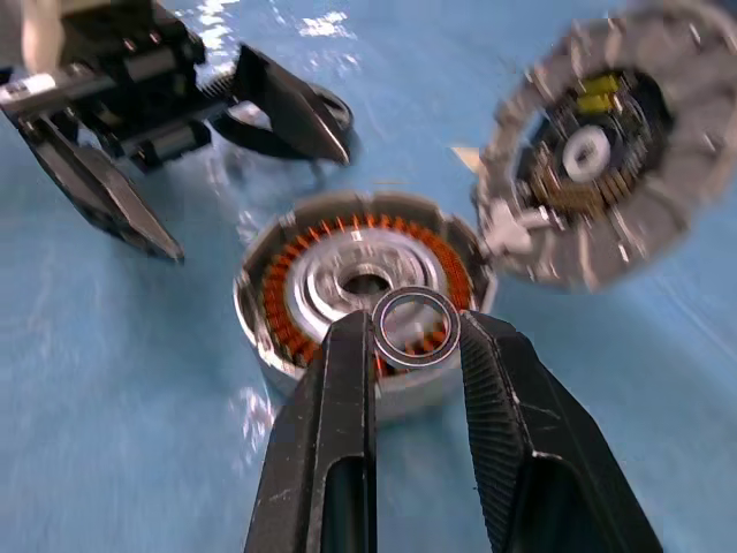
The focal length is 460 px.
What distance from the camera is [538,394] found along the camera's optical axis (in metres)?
0.070

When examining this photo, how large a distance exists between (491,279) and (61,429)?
16.5 centimetres

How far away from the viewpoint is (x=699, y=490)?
14.8 centimetres

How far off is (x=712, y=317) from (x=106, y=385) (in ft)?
0.823

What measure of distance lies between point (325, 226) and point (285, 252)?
0.068ft

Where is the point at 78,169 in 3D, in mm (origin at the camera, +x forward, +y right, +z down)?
(146, -92, -36)

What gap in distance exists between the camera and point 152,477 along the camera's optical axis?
0.153m

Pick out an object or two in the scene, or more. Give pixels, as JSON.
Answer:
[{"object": "small metal ring", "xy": [415, 326]}]

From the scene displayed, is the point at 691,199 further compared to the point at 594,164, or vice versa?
the point at 594,164

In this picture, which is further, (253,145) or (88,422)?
(253,145)

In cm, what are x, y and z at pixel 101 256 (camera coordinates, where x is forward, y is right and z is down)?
(22.0, -12.7, -1.2)

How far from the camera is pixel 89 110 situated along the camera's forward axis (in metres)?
0.177

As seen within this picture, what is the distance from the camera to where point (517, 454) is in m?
0.062

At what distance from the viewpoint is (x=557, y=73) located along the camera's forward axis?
15.7cm

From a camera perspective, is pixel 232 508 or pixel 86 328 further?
pixel 86 328

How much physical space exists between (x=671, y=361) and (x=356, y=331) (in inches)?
6.13

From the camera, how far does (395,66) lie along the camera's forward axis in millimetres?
346

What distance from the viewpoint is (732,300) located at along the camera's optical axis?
196 mm
